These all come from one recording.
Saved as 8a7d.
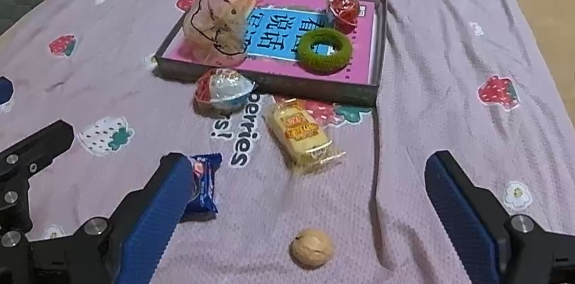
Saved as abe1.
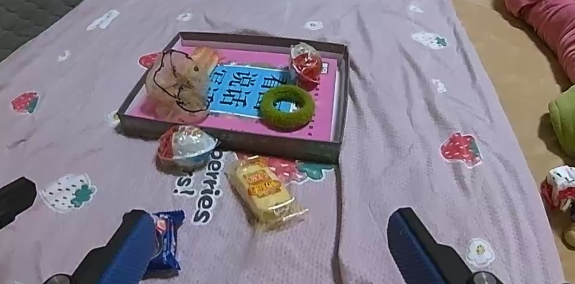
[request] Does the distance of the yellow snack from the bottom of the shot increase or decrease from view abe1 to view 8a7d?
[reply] increase
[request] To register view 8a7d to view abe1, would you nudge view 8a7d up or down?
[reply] down
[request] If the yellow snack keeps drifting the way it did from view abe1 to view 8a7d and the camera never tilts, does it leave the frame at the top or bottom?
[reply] top
